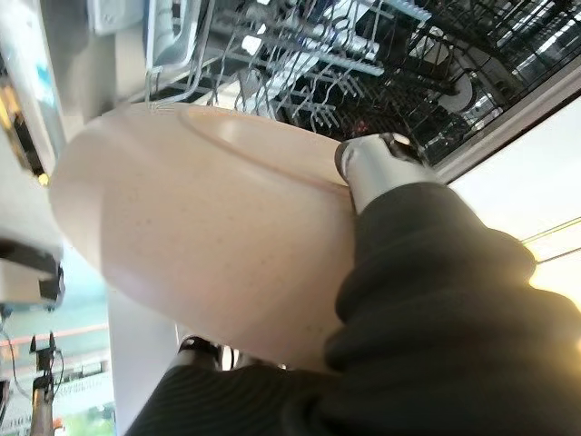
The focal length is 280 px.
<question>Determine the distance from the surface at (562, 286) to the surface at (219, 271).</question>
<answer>82.5 cm.</answer>
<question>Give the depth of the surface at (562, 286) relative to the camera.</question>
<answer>61.0 cm.</answer>
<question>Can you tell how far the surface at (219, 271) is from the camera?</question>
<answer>8.0 cm.</answer>
